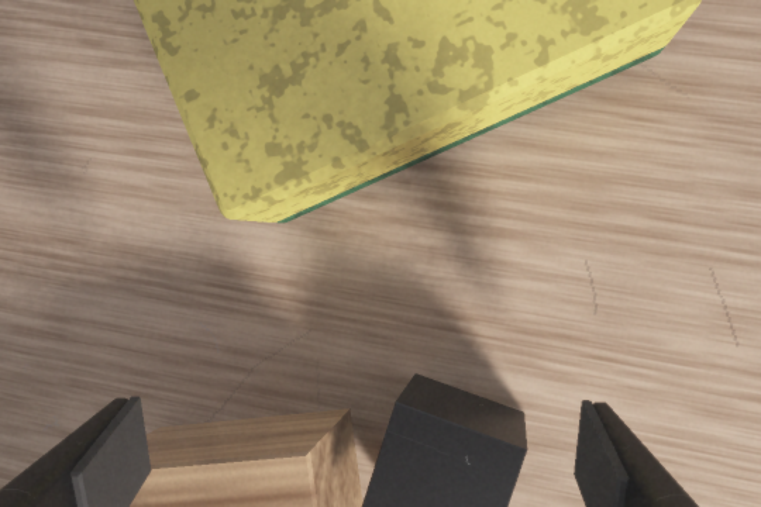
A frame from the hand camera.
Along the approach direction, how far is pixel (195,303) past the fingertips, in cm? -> Roughly 4.7 cm.
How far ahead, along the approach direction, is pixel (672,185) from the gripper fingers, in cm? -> Around 3.8 cm to go.
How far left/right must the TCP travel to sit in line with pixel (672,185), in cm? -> Roughly 7.2 cm right for pixel (672,185).
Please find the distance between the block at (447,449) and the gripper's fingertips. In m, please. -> The fingertips are 0.018 m from the block at (447,449).
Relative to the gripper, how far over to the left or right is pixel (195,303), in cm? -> Approximately 4.8 cm left.
